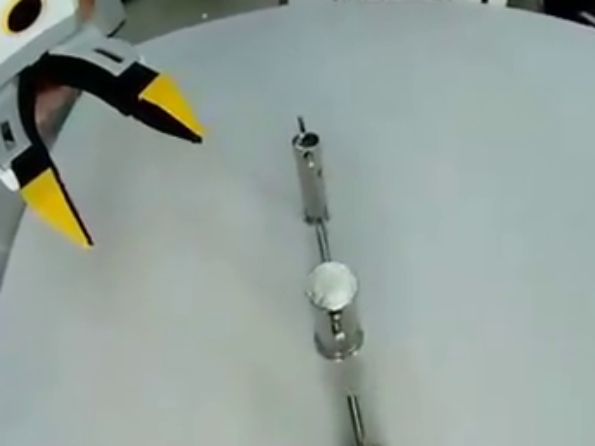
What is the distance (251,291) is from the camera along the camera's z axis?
0.676 feet

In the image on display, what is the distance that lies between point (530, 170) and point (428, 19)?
0.885 ft

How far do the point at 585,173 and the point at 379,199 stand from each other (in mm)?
178

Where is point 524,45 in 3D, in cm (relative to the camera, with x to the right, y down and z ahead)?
(26.3, -23.9, 35.6)

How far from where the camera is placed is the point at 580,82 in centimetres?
31.1

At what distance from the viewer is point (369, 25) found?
388mm

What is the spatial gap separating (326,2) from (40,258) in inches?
17.71

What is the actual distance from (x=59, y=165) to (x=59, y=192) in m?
0.215

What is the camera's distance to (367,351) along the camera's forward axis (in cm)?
17.6

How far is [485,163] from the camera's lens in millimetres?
242

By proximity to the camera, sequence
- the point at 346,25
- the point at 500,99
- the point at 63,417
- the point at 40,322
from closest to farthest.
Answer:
the point at 63,417 → the point at 40,322 → the point at 500,99 → the point at 346,25

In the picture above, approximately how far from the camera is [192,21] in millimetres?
2459

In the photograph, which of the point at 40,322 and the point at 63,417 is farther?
the point at 40,322

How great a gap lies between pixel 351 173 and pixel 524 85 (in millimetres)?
222

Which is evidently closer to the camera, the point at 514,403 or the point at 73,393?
the point at 514,403

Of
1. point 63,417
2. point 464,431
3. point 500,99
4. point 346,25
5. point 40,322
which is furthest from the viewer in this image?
point 346,25

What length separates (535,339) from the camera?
164mm

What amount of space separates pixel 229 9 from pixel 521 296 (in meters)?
2.965

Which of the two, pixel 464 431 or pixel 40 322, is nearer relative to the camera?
pixel 464 431

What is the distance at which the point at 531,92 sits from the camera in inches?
11.60

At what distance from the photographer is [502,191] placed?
226mm

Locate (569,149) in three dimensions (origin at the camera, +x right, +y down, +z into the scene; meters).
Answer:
(0.223, -0.076, 0.246)

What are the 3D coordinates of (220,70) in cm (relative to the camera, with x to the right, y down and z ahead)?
(-8.3, -16.3, 35.9)
